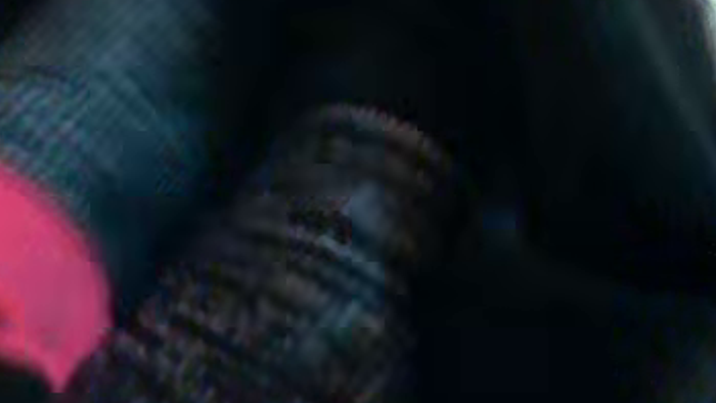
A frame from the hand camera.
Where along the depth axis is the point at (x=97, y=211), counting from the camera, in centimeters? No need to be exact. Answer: Roughly 11 cm
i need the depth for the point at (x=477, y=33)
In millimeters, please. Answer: Roughly 139 mm
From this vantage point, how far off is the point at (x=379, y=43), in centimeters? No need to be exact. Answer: Roughly 14 cm
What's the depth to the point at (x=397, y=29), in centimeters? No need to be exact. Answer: Roughly 14 cm
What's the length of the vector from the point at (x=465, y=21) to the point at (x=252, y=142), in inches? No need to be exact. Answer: Roughly 2 in
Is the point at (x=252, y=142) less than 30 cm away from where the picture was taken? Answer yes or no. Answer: Yes
